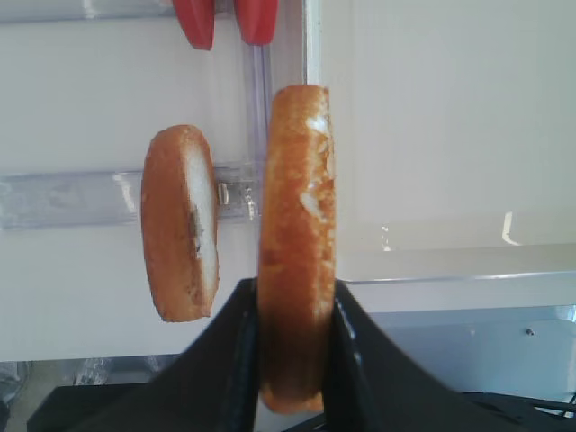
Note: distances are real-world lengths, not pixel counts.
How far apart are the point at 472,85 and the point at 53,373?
0.34m

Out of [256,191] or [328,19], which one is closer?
[328,19]

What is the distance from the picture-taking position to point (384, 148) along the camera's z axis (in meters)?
0.27

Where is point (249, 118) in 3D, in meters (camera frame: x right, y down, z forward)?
(-0.023, -0.045, 0.257)

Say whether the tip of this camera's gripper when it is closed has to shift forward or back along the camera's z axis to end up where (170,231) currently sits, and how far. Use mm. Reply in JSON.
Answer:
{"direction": "forward", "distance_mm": 52}

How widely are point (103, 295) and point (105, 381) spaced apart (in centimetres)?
8.0

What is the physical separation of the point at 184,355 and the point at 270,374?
3.0 centimetres

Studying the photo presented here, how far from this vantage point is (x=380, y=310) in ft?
0.99

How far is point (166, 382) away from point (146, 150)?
20.9 cm

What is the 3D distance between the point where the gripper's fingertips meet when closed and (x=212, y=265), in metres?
0.10

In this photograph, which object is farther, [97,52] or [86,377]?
[86,377]

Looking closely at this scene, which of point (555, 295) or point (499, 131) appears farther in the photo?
point (555, 295)

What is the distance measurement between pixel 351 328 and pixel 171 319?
0.12m

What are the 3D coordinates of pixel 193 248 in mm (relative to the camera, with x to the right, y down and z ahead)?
(-40, 22, 181)

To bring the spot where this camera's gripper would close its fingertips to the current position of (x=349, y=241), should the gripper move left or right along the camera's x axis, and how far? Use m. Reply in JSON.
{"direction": "right", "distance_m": 0.038}

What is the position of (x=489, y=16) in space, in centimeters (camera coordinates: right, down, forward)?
(11.0, -9.9, 24.5)

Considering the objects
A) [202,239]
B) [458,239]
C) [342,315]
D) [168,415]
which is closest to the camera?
[168,415]

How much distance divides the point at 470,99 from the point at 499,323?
0.39 meters

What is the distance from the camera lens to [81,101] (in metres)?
0.25

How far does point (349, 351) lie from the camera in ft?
0.27

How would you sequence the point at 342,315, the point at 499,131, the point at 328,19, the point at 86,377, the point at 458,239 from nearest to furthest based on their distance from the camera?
the point at 342,315, the point at 328,19, the point at 499,131, the point at 458,239, the point at 86,377

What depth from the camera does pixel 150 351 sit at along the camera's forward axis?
0.982 feet

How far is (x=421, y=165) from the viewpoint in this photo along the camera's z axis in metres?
0.27

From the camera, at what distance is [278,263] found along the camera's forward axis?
9.5 centimetres

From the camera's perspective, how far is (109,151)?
0.26m

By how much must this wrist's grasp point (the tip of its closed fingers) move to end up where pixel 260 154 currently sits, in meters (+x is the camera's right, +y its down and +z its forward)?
(-0.018, -0.053, 0.142)

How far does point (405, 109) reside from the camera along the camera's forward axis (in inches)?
10.20
